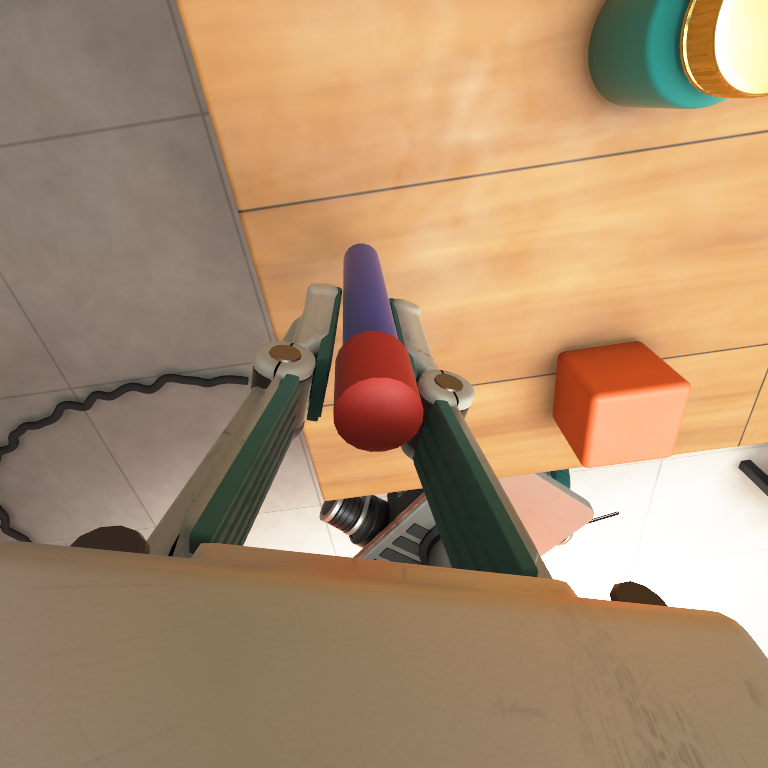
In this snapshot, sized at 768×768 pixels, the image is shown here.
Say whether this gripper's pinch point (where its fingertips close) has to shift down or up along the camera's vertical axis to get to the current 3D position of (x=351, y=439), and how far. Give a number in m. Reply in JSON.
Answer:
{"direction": "down", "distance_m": 0.031}

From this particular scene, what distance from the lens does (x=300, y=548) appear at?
1712 millimetres

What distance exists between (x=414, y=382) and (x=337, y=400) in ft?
0.066

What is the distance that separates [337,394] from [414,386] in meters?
0.019

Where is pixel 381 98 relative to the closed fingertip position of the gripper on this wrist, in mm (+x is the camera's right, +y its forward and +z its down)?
(8, 58, -128)

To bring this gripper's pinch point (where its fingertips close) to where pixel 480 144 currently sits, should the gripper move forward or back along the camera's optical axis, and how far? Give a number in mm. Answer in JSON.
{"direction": "forward", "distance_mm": 71}

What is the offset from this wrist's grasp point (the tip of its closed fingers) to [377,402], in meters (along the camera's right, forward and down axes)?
(0.008, -0.067, 0.022)

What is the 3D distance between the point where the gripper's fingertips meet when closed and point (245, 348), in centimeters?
114.1

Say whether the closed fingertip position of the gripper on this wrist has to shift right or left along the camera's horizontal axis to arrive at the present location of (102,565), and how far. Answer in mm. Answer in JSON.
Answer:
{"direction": "left", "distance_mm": 20}

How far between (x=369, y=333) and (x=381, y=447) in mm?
33

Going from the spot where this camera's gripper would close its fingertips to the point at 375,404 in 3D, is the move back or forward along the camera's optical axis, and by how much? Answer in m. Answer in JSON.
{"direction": "back", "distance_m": 0.067}

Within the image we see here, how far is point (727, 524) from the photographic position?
1764 mm

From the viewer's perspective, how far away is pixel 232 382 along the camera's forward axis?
1.275 meters

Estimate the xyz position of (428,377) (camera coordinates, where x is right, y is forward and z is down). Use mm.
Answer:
(13, 132, -2)

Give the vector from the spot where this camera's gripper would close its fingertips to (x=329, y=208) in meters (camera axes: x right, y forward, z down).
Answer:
(-0.022, 0.085, -0.083)

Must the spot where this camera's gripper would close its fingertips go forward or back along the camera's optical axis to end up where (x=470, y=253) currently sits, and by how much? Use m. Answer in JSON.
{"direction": "forward", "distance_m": 0.103}

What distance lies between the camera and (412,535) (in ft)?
2.799

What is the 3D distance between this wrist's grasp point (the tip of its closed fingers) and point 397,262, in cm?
12.0

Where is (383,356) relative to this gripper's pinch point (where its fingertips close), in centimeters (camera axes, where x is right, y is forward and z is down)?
(0.9, -5.9, 1.0)

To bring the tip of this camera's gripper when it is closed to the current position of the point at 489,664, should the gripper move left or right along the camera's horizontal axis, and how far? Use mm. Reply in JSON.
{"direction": "right", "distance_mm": 20}
